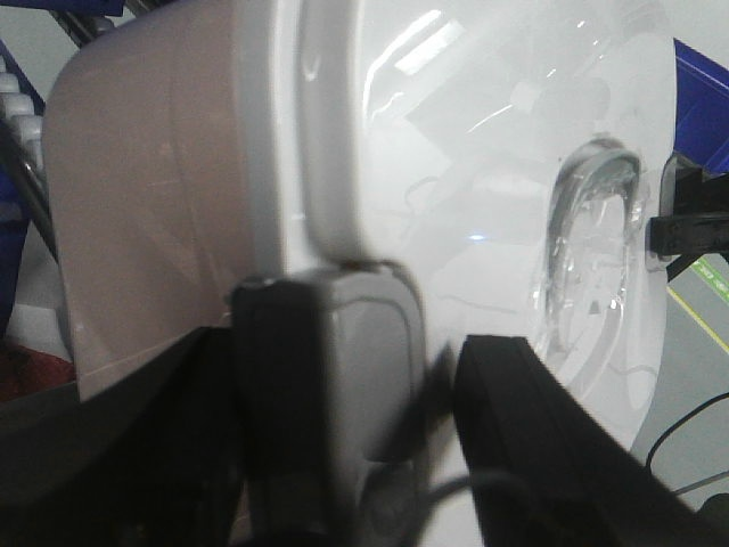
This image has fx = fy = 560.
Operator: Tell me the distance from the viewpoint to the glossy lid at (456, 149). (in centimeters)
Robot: ~12 centimeters
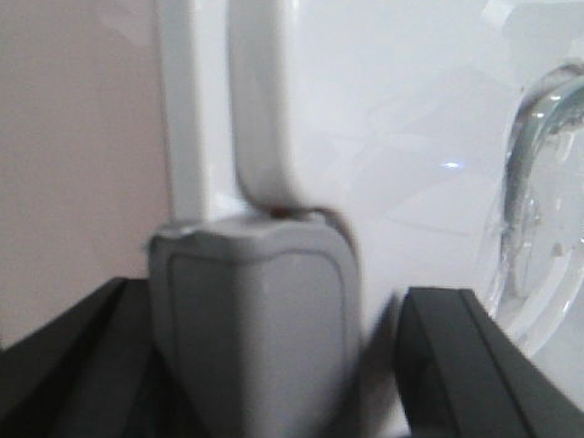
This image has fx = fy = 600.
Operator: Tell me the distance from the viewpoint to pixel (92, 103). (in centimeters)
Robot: ~11 centimeters
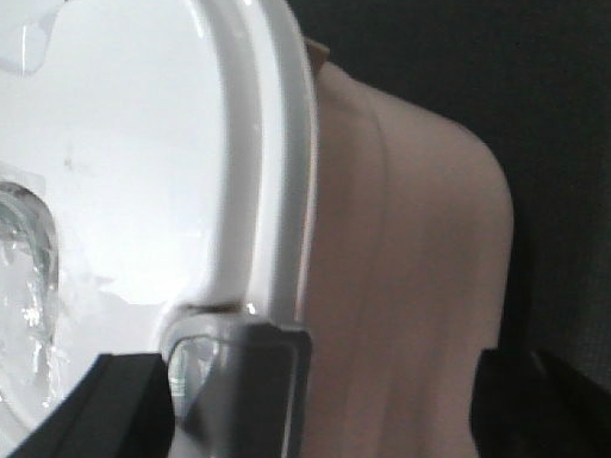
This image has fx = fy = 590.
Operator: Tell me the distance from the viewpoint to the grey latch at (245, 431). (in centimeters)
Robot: ~10 centimeters
